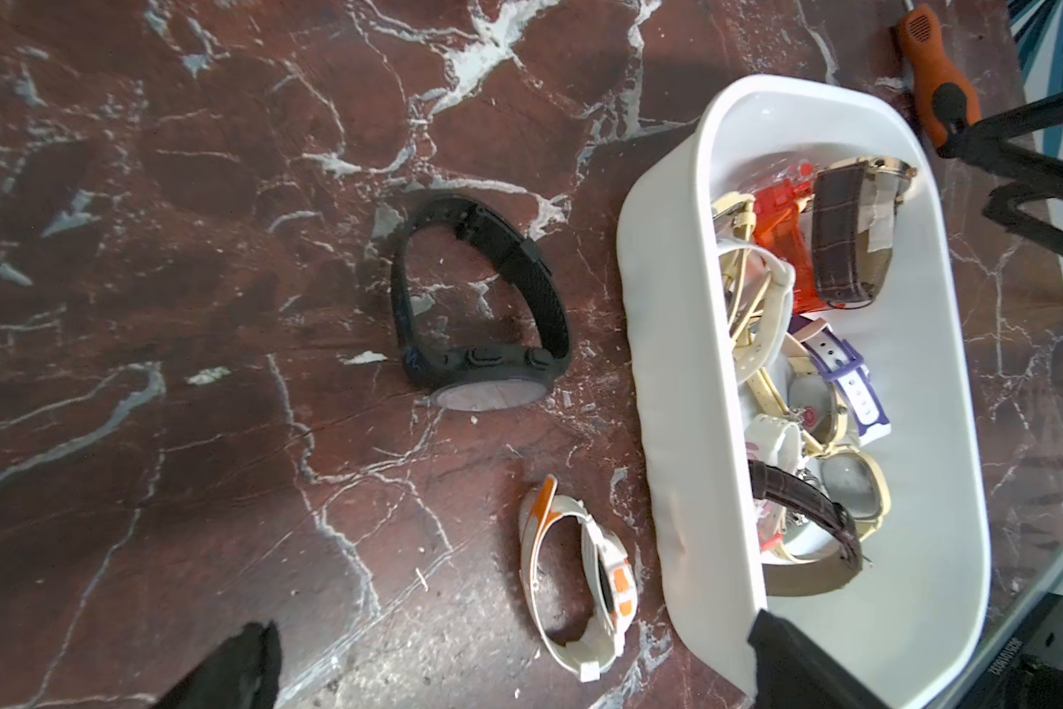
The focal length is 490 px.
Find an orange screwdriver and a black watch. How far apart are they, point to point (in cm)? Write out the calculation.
Orange screwdriver: at (943, 92), depth ≈ 34.4 cm
Black watch: at (488, 376), depth ≈ 15.5 cm
Gap across the image ≈ 35.8 cm
Depth gap = 34.4 - 15.5 = 18.9 cm
Total distance = √(gap across the image² + depth gap²) = √(35.8² + 18.9²) = 40.5 cm
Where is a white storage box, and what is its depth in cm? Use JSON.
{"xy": [899, 624], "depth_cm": 24.3}
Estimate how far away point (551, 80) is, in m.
0.224
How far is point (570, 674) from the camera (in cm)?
20.7
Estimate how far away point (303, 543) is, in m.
0.166
